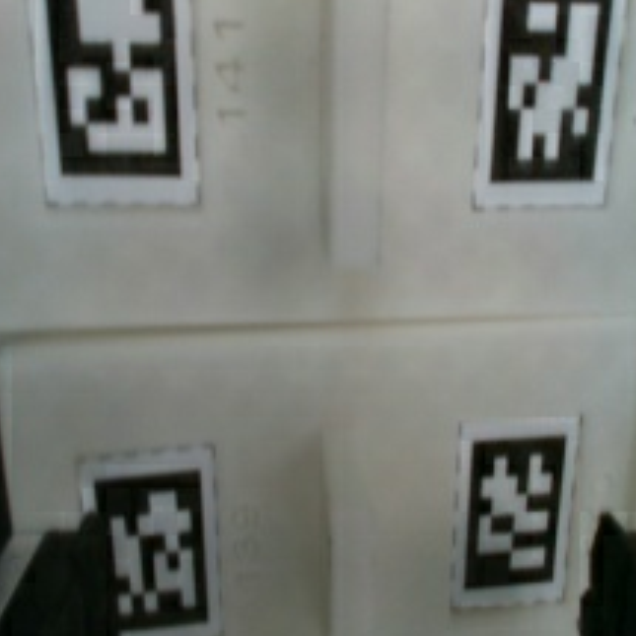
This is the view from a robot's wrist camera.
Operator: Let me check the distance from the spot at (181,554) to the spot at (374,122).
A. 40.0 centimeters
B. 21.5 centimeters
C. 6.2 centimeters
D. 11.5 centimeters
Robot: C
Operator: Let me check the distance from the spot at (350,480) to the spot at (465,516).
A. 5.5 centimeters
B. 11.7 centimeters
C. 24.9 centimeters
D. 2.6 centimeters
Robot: D
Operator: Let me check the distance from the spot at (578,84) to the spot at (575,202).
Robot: 1.2 centimeters
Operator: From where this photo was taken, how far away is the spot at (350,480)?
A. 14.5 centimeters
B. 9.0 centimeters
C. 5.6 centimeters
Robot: B
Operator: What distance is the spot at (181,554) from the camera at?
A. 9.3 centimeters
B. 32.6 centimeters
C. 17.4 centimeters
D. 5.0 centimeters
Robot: A
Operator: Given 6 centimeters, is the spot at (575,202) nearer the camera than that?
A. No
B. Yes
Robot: A
